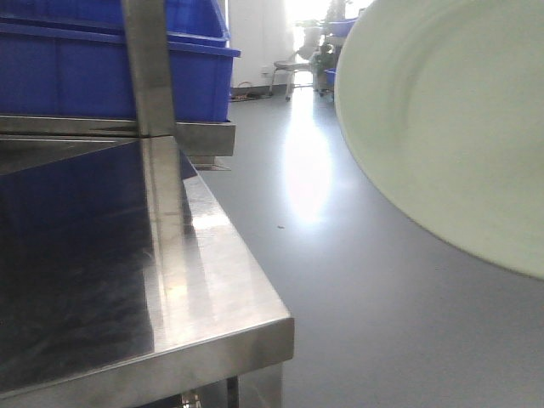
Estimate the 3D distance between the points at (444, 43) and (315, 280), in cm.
147.8
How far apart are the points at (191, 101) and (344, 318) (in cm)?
97.4
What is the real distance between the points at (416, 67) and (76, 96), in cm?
69.3
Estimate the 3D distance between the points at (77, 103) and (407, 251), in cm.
154.6
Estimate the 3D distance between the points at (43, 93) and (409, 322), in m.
1.275
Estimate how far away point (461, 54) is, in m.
0.248
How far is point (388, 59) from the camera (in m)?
0.260
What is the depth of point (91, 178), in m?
0.830
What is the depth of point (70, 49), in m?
0.741
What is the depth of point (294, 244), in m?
1.948
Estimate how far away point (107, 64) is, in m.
0.771
